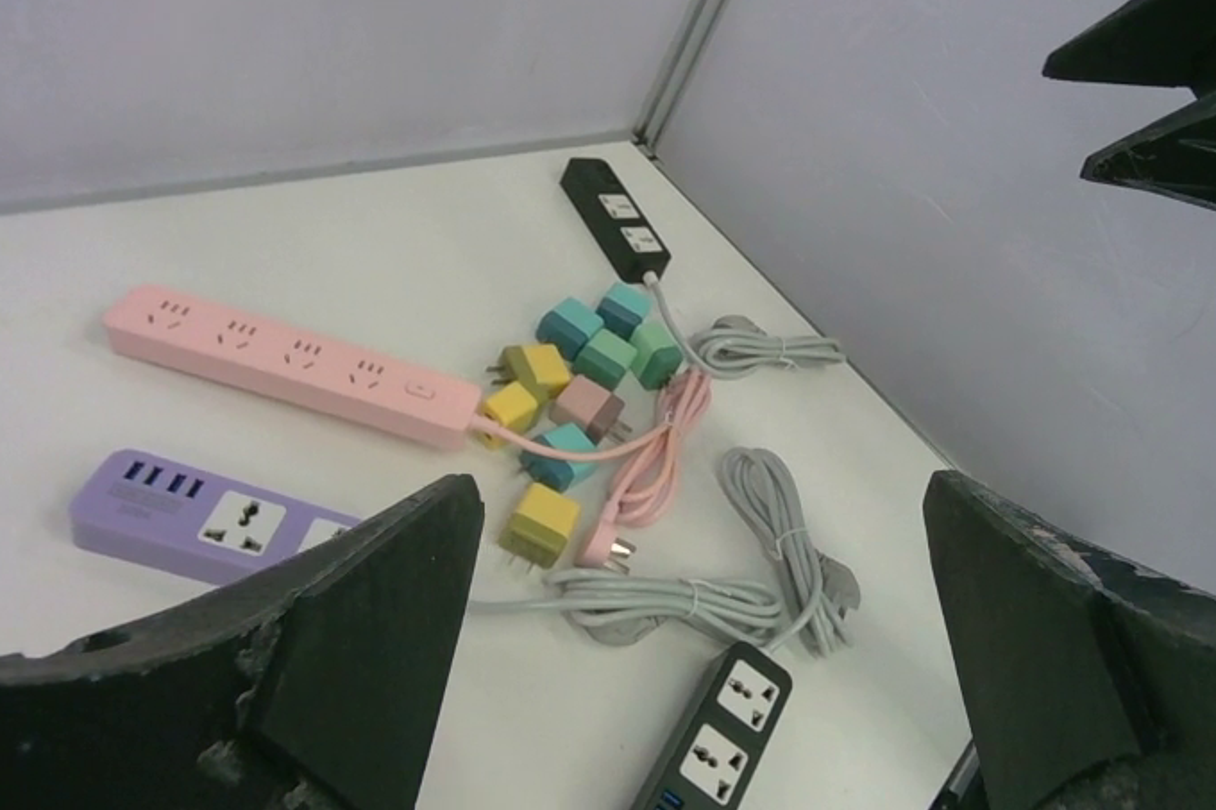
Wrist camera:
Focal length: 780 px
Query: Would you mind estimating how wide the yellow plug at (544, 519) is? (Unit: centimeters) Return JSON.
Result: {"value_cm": 3.9}
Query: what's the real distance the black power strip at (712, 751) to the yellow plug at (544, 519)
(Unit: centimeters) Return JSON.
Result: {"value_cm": 18.2}
